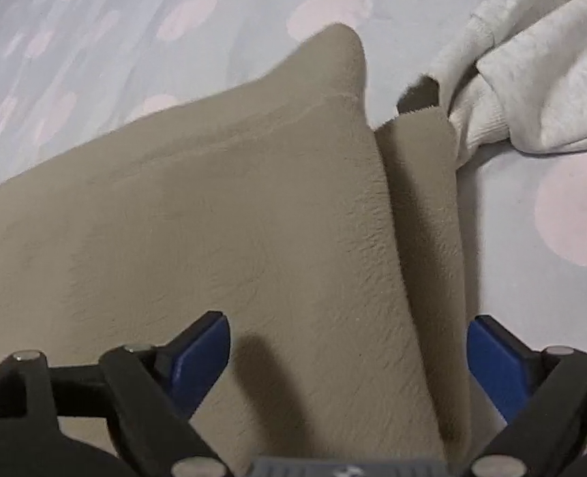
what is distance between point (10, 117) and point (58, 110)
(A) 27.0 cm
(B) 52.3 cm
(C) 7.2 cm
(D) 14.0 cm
(D)
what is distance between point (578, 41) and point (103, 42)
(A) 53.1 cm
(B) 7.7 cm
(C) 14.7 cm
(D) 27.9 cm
(A)
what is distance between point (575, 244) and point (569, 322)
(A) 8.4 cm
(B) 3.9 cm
(B)
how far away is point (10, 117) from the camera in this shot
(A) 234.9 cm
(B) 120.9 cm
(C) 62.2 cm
(C)
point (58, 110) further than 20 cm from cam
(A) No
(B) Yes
(B)
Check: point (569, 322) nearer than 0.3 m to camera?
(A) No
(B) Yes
(B)
